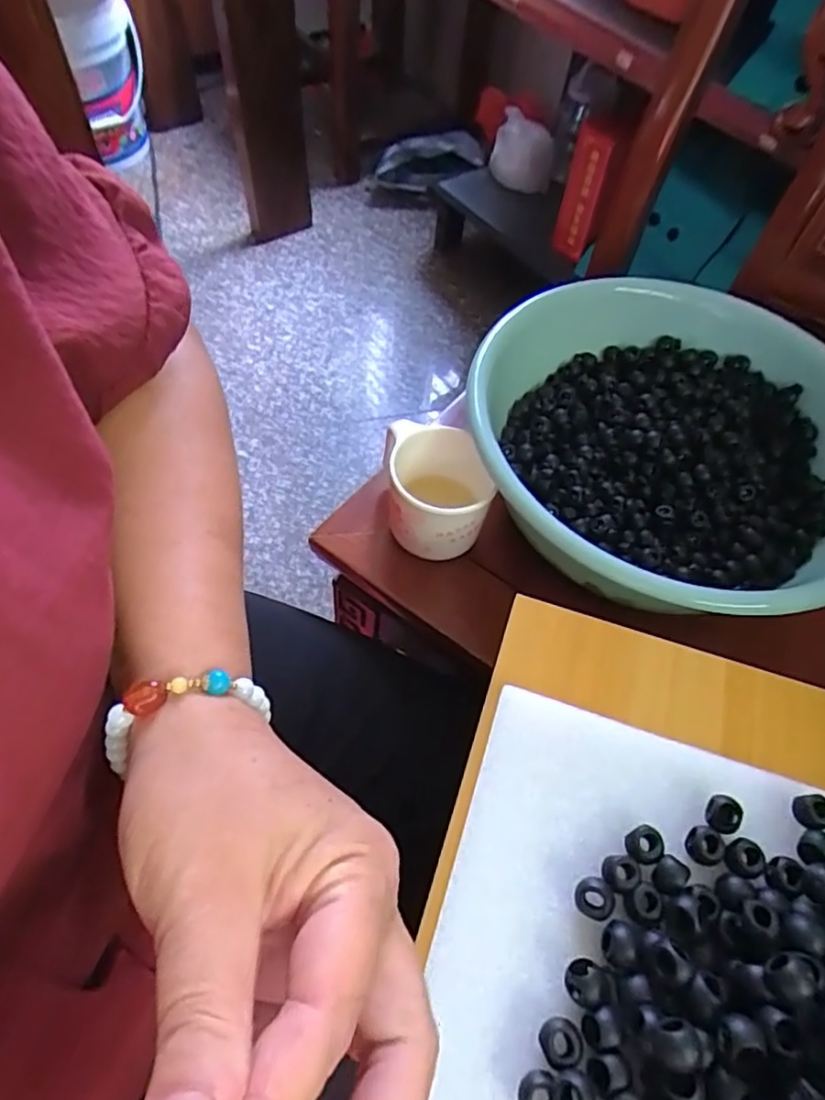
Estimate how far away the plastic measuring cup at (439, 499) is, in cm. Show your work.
Edge pixels: (437, 424), (437, 562)
Actual size ≈ 10.0 cm
Size in the image = 562 - 424 = 138 px
Focal length ≈ 630 px
Depth = focal length · actual size / size in the image = 630 · 10.0 / 138 = 45.7 cm
